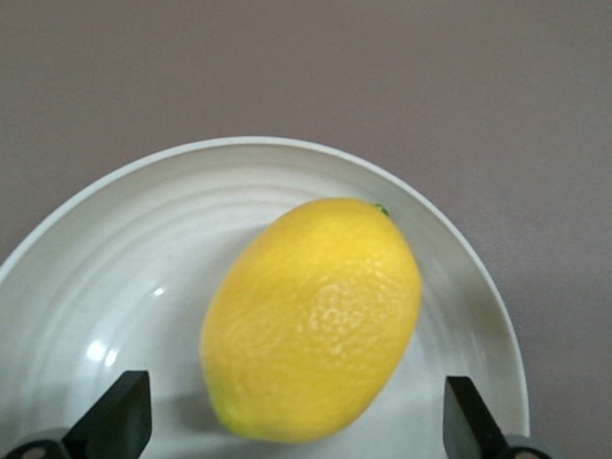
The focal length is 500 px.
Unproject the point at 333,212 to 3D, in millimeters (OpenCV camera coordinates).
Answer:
(8, -5, 150)

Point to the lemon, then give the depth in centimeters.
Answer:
[313, 315], 13.4 centimeters

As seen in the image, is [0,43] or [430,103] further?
[430,103]

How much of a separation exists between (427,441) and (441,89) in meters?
0.158

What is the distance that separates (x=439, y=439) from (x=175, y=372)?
10.5 centimetres

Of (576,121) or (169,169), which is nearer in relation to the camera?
(169,169)

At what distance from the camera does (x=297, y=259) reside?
0.140 m

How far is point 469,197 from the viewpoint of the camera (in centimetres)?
23.0

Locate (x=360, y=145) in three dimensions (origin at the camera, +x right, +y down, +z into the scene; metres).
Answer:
(0.025, -0.037, 0.221)

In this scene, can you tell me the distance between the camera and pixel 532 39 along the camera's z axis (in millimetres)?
257

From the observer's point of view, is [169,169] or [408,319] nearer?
[408,319]

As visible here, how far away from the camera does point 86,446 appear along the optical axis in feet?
0.388

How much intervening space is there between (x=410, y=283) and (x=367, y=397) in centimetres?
3.5

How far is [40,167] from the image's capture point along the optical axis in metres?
0.190

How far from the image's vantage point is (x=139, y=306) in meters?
0.180

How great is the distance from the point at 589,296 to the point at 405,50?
149 millimetres

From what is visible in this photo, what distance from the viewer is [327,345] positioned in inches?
5.26

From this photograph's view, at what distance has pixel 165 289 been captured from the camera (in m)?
0.183
